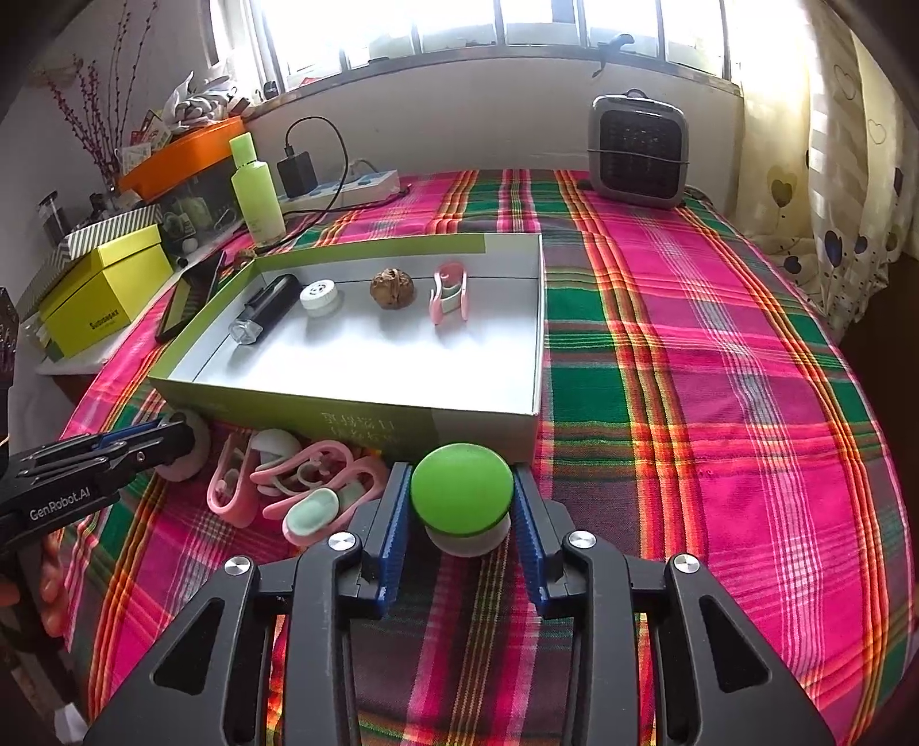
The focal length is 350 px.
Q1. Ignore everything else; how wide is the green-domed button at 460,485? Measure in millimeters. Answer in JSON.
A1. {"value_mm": 32}

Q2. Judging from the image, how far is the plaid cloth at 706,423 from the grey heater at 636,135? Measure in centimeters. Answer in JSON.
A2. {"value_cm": 32.6}

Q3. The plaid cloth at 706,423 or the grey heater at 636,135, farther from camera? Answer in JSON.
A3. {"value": "grey heater"}

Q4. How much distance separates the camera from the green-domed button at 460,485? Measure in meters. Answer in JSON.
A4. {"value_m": 0.109}

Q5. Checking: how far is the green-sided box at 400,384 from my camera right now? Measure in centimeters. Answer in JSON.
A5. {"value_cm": 18.4}

